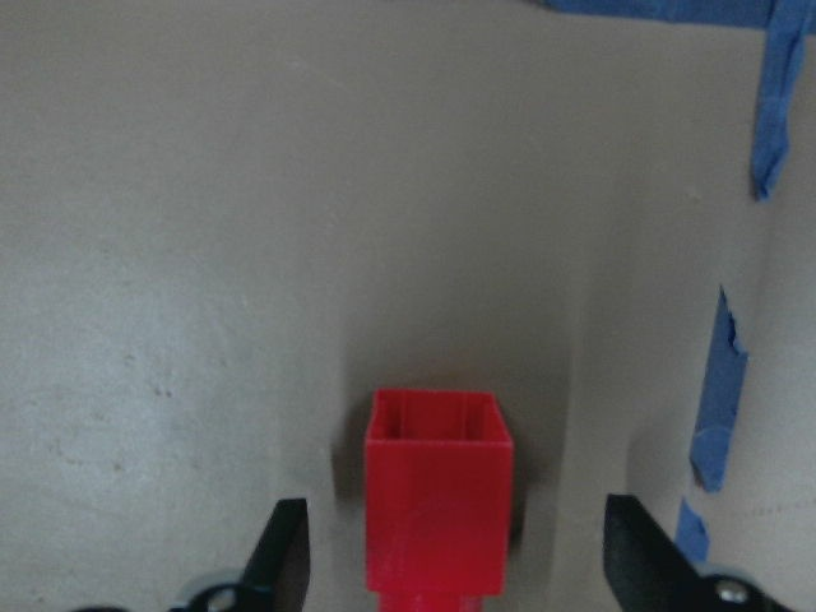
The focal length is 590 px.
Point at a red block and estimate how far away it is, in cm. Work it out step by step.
Pixel: (437, 445)
Edge pixels: (367, 500), (510, 500)
Span in pixels = 510 - 367 = 143 px
Physical span: about 3.0 cm
Depth = focal length * physical span / span in pixels = 590 * 3.0 / 143 = 12.4 cm
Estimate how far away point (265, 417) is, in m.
0.16
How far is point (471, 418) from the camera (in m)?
0.15
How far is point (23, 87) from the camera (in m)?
0.14
